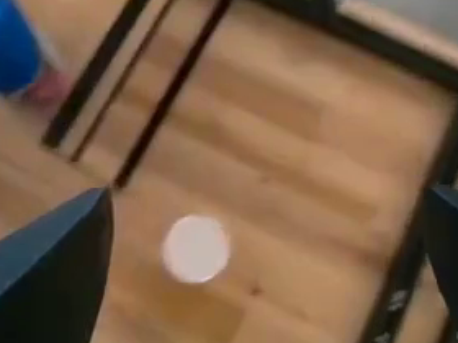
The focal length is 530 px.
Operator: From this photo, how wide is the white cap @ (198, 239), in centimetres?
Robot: 4.7 centimetres.
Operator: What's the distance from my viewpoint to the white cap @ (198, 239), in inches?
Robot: 14.6 inches.
